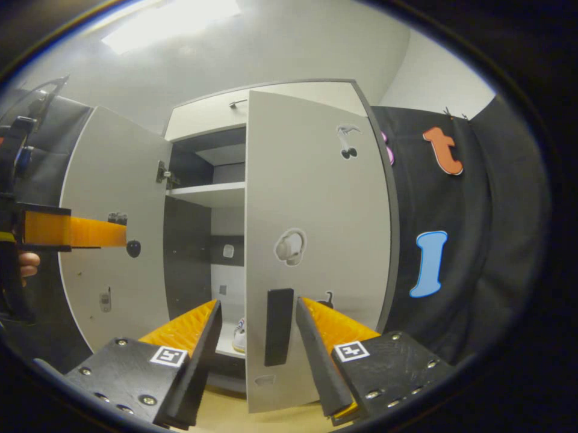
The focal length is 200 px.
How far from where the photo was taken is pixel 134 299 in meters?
0.263

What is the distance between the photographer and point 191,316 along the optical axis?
105 millimetres

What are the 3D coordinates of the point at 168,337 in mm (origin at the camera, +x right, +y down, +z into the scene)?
(-64, 79, 73)

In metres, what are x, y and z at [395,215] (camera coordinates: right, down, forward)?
(0.185, -0.003, 0.297)

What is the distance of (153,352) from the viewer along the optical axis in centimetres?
4.9

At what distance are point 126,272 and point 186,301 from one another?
252 millimetres

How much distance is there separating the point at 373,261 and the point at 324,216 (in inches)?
4.66

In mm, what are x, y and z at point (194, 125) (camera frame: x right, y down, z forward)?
(-220, -259, 385)

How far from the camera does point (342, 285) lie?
9.94 inches

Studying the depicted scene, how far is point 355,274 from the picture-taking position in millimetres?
261

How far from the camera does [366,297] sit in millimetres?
266

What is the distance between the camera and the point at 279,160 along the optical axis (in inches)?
9.38

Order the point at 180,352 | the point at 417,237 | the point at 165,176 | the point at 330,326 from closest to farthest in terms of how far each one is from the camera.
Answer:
the point at 180,352 → the point at 330,326 → the point at 165,176 → the point at 417,237

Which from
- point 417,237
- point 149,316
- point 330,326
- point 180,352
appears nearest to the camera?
point 180,352

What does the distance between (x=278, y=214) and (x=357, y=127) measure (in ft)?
0.775

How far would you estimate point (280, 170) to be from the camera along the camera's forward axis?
0.237 metres

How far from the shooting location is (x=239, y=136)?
40.5 centimetres

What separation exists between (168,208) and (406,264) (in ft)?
2.616

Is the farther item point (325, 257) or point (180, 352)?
point (325, 257)

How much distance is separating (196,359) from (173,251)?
43.8 centimetres

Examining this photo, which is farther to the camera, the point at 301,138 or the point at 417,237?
the point at 417,237

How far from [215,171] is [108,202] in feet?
1.468
